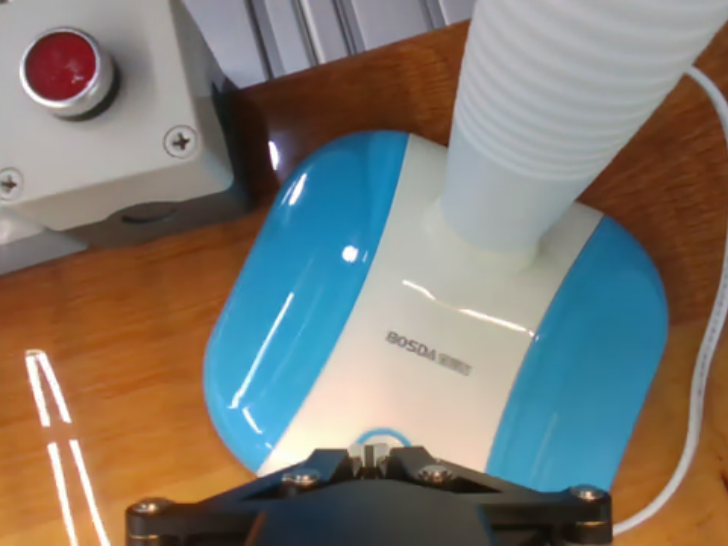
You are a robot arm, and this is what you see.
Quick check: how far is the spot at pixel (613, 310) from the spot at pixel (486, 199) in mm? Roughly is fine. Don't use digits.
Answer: One hundred fifteen millimetres.
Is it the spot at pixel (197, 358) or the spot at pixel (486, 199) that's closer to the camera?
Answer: The spot at pixel (486, 199).
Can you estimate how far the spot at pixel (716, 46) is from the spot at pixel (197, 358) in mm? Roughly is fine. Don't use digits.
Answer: Two hundred seventy-four millimetres.
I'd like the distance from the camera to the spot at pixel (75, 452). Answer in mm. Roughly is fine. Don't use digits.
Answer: Three hundred three millimetres.
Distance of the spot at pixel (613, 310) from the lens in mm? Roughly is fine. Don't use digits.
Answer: Two hundred seventy-one millimetres.
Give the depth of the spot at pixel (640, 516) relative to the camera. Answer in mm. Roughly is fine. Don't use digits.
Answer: Two hundred eighty-four millimetres.
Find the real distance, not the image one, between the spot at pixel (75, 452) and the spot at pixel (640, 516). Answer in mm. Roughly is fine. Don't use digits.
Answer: Two hundred forty-two millimetres.
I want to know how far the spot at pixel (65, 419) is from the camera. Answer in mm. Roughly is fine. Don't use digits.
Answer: Three hundred five millimetres.
